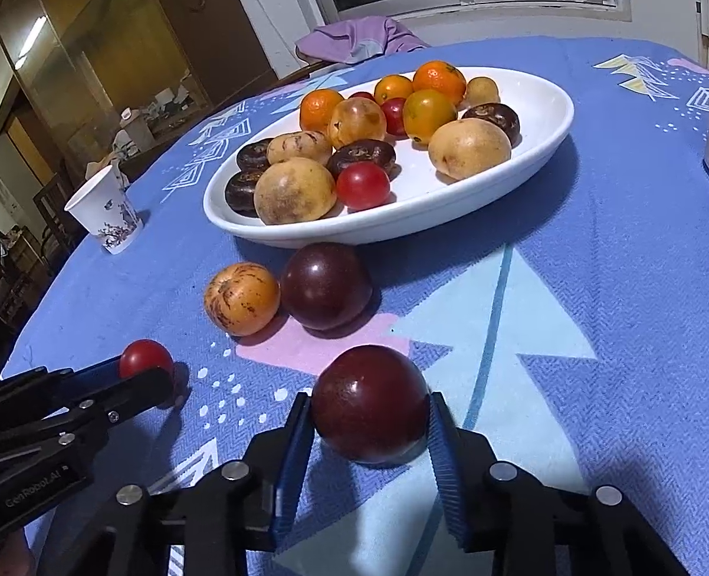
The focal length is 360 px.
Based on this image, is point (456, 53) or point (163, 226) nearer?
point (163, 226)

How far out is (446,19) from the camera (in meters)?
1.002

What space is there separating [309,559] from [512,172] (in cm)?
16.8

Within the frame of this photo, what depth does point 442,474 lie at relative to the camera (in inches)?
3.40

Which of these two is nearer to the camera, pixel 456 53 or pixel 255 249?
pixel 255 249

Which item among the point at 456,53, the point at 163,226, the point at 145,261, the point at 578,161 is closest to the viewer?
the point at 578,161

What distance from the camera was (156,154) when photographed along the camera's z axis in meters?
1.094

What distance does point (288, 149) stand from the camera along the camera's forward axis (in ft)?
0.739

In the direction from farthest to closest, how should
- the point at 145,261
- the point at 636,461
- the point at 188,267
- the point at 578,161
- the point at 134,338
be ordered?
the point at 145,261
the point at 188,267
the point at 134,338
the point at 578,161
the point at 636,461

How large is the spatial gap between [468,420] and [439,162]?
12.8cm

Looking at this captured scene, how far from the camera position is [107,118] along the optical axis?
1366 millimetres

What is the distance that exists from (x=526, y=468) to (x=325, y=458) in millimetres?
74

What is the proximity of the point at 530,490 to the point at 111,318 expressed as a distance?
1.026ft

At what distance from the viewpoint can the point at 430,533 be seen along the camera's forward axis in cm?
9.6

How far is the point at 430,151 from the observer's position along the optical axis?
0.184 m

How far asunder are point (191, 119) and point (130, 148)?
329mm

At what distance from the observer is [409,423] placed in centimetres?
10.4

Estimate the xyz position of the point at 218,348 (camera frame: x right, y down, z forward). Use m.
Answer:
(-0.074, 0.032, 0.187)

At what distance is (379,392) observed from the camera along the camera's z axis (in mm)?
102

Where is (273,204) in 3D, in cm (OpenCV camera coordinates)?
(-4.2, -4.4, 18.2)

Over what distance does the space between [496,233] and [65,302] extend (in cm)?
43.3

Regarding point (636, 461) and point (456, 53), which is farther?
point (456, 53)

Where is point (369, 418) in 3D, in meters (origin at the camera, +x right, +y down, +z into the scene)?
(0.004, 0.038, 0.101)
